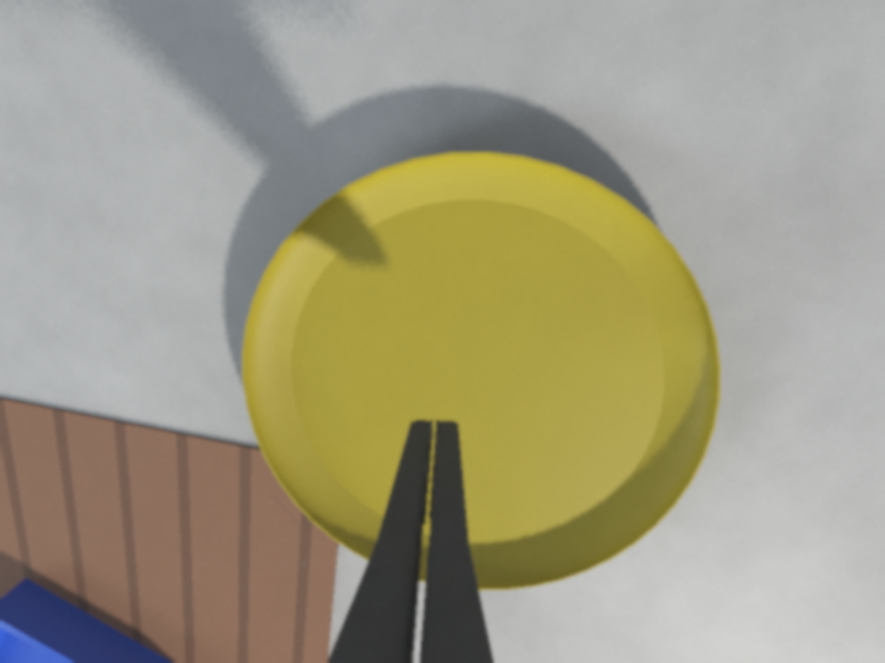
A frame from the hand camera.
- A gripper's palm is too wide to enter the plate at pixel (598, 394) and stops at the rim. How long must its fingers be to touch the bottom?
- 1 centimeter
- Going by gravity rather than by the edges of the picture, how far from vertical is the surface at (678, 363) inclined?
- 66°
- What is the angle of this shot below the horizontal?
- 71°
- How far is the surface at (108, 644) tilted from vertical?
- 0°
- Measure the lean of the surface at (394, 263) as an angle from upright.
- 90°
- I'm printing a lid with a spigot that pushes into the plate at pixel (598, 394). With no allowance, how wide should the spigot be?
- 19 centimeters
